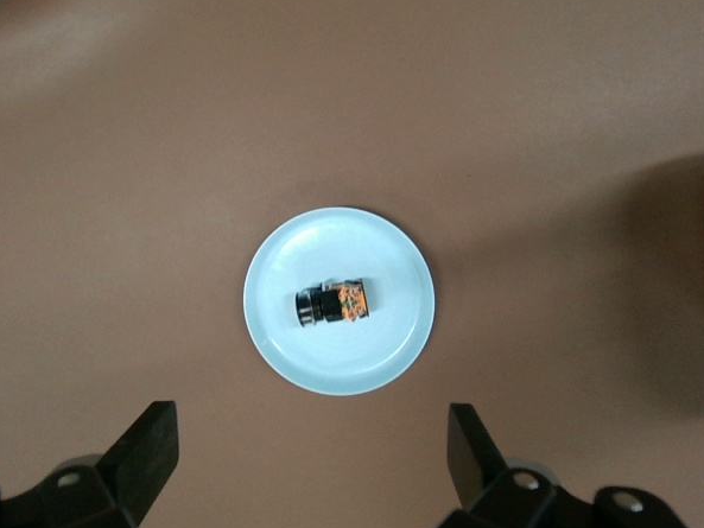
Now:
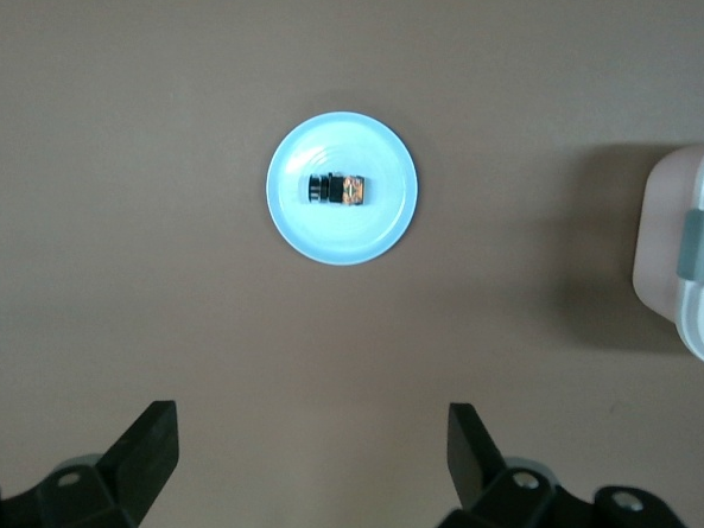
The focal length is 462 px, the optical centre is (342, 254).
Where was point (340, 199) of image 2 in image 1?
[339, 317]
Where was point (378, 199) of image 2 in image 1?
[386, 300]
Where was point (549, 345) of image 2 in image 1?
[642, 427]
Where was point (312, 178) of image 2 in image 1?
[299, 297]
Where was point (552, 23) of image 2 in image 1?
[546, 40]
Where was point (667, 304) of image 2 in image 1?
out of view
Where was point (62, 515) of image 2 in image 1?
on the gripper
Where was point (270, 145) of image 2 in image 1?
[238, 265]
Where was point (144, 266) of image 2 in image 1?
hidden
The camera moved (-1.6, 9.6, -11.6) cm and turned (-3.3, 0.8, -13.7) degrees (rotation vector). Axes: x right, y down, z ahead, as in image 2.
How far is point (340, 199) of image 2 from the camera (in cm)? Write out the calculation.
Match in image 1: (339, 317)
Lens distortion: small
Corrected for the turn = (339, 317) rotated by (3.3, -0.8, 13.7) degrees = (321, 287)
Disparity in y = 287 - 199 = 88 px
Pixels from centre = 287 - 254 = 33 px
Depth = (focal length × move down - pixels from centre × move ahead) / disparity = (462 × 9.6 - 33 × (-11.6)) / 88 = (4435.2 - (-382.8)) / 88 = 4818 / 88 = 54.8 cm
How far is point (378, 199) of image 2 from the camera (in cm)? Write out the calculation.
Match in image 1: (386, 300)
Lens distortion: small
Corrected for the turn = (386, 300) rotated by (3.3, -0.8, 13.7) degrees = (370, 282)
Disparity in y = 282 - 199 = 83 px
Pixels from centre = 282 - 254 = 28 px
Depth = (focal length × move down - pixels from centre × move ahead) / disparity = (462 × 9.6 - 28 × (-11.6)) / 83 = (4435.2 - (-324.8)) / 83 = 4760 / 83 = 57.3 cm
